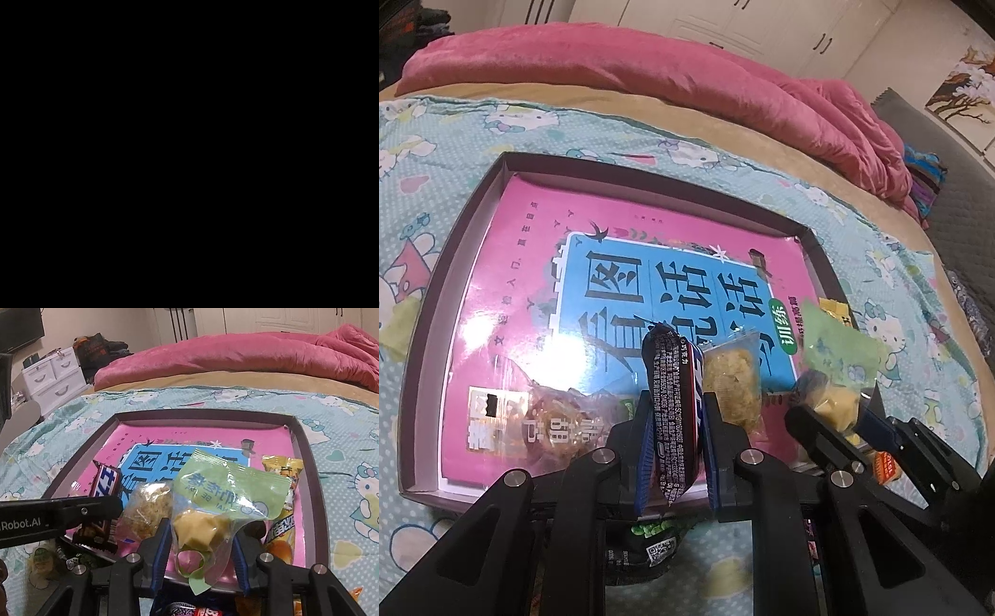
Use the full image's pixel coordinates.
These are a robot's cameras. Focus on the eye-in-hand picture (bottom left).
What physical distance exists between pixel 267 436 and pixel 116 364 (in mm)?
728

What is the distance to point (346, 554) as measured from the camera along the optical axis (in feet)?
0.34

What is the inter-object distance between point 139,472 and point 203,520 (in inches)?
5.77

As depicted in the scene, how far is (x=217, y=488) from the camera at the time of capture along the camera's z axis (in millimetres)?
112

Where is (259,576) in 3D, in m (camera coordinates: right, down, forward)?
(0.029, 0.049, 0.063)

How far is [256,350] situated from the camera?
48.1 cm

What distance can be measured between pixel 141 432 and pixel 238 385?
257 millimetres

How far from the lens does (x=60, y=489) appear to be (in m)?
0.21

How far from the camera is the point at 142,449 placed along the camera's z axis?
0.26 metres

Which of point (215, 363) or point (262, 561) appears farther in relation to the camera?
point (215, 363)

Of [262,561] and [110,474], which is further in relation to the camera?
[110,474]

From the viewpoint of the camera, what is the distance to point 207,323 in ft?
6.45

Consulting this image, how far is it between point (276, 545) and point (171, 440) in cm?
19.9

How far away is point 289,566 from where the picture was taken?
0.213ft

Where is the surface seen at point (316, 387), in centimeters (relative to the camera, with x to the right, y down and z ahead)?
(32.8, -20.4, 36.7)

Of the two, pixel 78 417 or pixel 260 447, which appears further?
pixel 78 417

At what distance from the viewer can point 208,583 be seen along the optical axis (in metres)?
0.10
